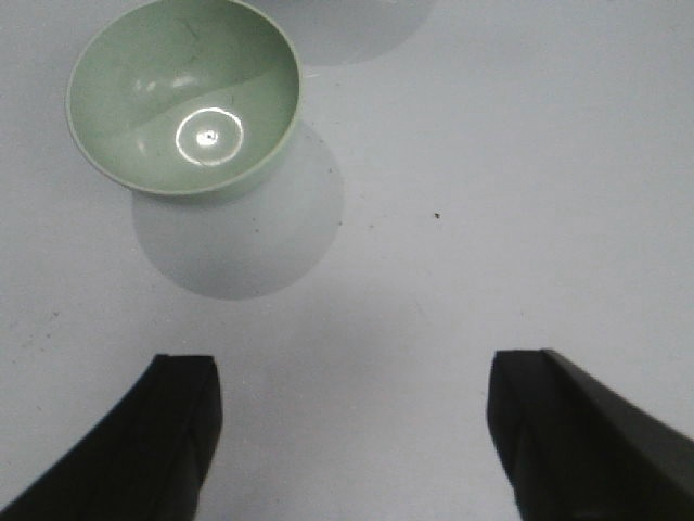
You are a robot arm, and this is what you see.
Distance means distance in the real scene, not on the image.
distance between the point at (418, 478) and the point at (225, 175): 22.1 centimeters
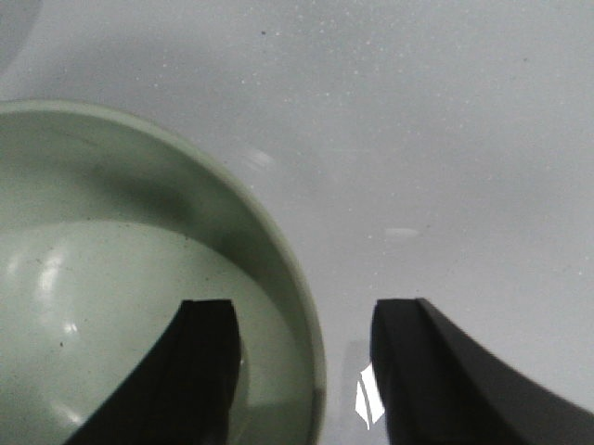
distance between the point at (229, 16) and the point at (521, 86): 10.3 centimeters
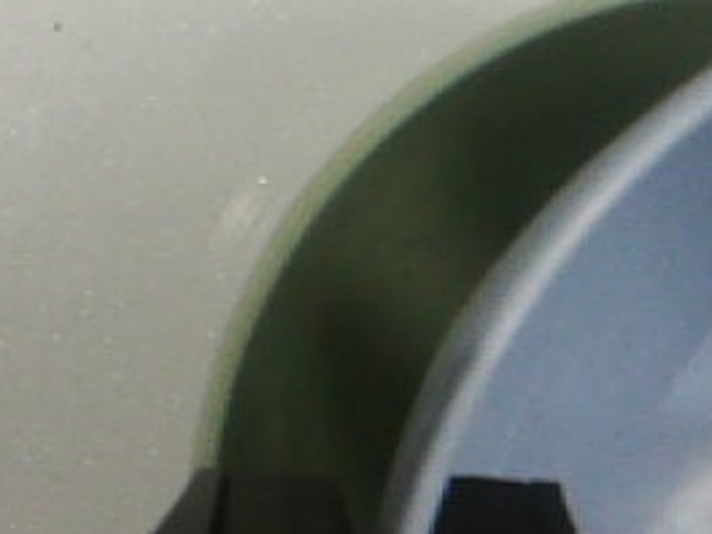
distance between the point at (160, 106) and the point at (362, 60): 3.2 centimeters
